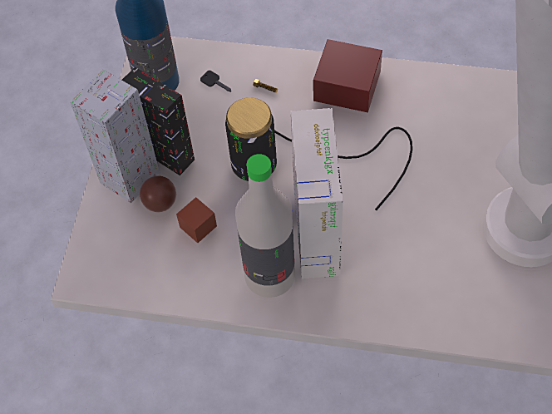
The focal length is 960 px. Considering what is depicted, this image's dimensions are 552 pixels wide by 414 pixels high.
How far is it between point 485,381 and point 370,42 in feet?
3.204

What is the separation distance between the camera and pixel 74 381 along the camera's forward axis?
6.946 ft

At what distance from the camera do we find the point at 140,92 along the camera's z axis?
55.51 inches

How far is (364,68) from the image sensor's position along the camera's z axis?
5.125 feet

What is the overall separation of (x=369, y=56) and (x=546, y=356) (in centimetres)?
55.5

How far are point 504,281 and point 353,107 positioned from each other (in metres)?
0.381

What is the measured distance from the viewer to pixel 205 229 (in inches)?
57.72

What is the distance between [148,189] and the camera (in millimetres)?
1464

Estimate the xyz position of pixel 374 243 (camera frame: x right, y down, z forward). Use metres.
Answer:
(0.150, 0.056, 1.461)

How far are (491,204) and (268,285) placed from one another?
1.178ft

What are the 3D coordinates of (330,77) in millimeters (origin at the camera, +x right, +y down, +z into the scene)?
(88, -209, 1555)

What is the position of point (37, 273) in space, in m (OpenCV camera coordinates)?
(-0.561, 0.156, 2.260)

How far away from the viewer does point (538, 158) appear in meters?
1.212

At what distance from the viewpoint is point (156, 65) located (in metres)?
1.547

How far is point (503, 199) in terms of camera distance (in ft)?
4.764

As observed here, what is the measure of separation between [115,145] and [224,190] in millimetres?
213

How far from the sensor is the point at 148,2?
1.446 m

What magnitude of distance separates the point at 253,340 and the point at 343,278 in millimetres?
758
